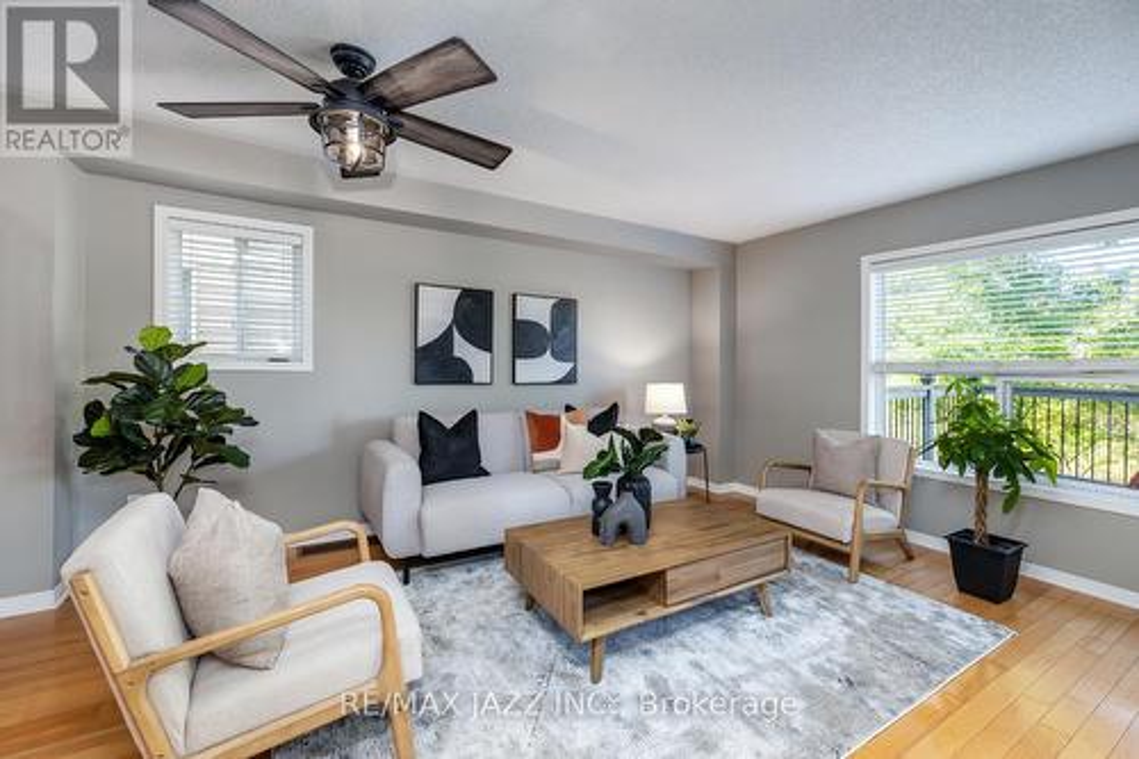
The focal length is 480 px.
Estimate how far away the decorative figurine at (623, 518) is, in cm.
229.9
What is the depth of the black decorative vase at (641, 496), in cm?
241.8
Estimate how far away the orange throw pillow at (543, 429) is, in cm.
376.8
